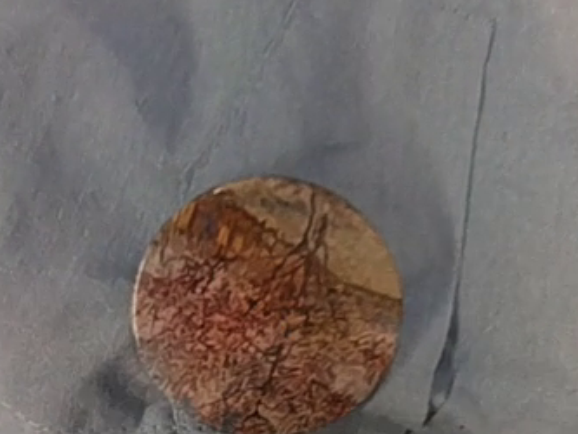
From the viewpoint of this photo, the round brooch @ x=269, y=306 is 3.7 in away.
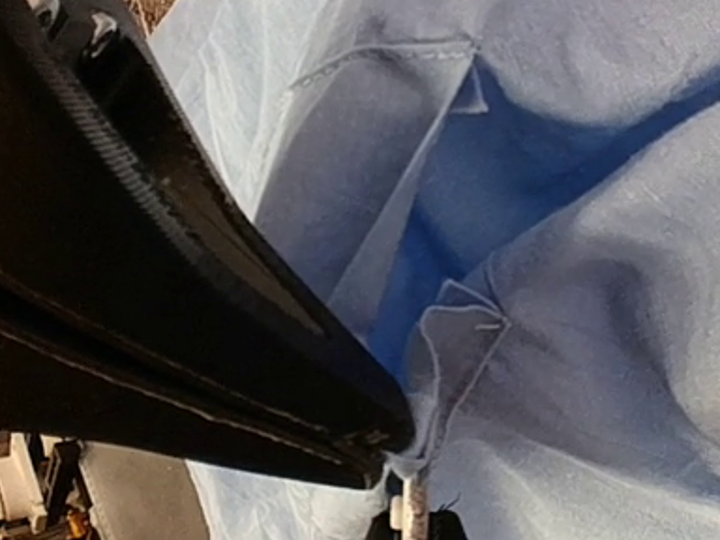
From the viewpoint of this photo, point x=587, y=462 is 4.6 in away.
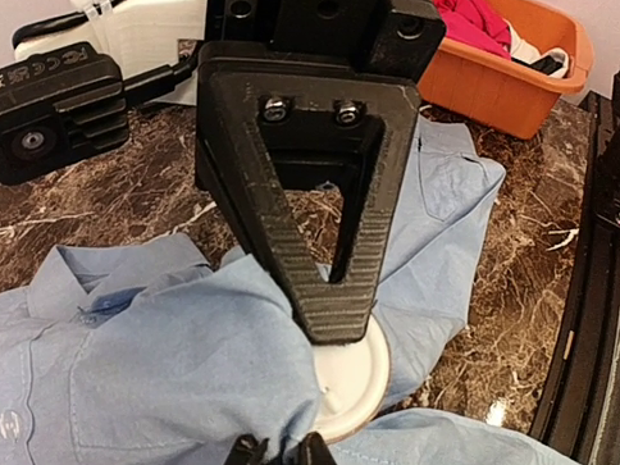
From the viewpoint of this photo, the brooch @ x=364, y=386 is 4.1 in away.
